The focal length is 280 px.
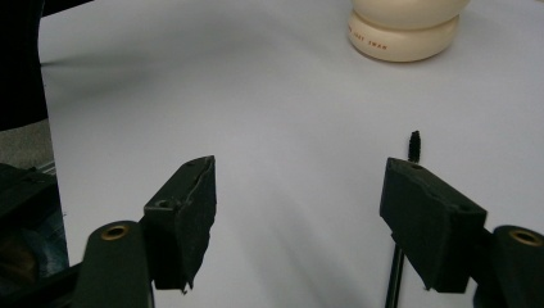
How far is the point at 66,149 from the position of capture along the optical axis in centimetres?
25.5

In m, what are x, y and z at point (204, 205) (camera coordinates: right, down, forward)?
(-0.021, 0.016, 0.087)

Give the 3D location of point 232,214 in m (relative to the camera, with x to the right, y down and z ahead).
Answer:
(-0.026, 0.042, 0.190)

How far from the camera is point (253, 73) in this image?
0.936 ft

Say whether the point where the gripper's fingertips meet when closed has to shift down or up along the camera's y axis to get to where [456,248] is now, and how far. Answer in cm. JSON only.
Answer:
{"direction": "down", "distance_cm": 1.6}

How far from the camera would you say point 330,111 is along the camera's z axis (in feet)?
0.777

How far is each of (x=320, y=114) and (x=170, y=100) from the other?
0.149 m

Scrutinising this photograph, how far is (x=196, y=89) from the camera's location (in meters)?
0.283

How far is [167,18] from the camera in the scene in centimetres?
39.4

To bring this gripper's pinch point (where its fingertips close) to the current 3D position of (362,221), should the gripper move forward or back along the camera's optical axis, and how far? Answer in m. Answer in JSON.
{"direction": "forward", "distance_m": 0.062}

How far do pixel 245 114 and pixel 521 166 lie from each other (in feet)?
0.667

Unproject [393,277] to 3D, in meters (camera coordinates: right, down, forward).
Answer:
(0.066, 0.067, 0.151)

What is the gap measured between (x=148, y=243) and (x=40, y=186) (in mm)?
348

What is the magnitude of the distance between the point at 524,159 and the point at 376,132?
3.72 inches

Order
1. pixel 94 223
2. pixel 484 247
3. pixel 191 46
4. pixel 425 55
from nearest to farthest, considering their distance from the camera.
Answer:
pixel 484 247 < pixel 94 223 < pixel 425 55 < pixel 191 46

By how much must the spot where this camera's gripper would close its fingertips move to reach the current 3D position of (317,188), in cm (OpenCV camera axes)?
(2.3, 1.7, 8.1)

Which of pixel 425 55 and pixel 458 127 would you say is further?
pixel 425 55

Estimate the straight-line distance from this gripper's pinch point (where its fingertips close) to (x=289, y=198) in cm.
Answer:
8.3

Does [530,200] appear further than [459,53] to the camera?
No

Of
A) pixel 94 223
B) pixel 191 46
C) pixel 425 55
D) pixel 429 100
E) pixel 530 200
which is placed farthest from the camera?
pixel 191 46

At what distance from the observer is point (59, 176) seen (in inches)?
9.25

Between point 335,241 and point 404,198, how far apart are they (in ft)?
0.303

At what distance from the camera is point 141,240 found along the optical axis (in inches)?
2.52

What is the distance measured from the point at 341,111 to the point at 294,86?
0.054 metres

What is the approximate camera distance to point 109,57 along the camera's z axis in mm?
348

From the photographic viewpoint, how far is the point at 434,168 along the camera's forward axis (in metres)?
0.190

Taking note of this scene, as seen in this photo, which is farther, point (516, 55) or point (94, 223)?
point (516, 55)
